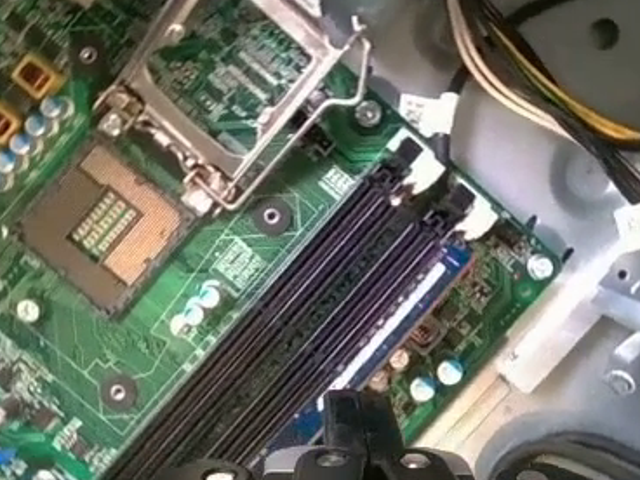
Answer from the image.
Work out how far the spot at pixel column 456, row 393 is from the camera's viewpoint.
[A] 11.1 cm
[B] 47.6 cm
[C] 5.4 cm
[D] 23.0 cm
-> [D] 23.0 cm
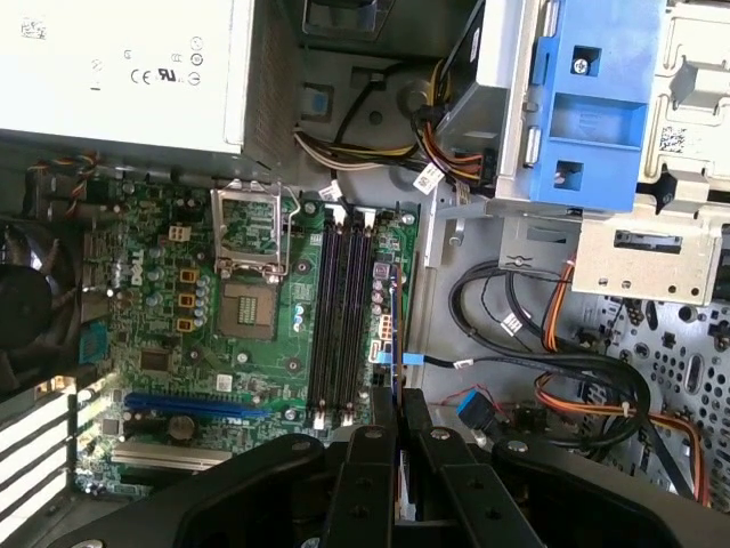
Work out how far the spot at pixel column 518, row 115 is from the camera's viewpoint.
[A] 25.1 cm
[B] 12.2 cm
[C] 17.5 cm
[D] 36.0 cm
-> [C] 17.5 cm
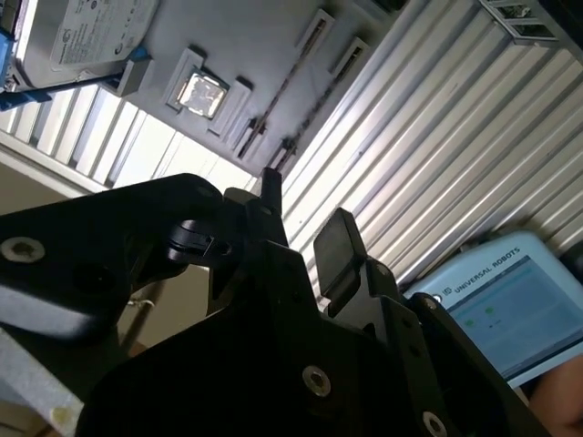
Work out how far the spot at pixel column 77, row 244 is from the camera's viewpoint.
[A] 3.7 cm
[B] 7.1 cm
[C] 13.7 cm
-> [B] 7.1 cm
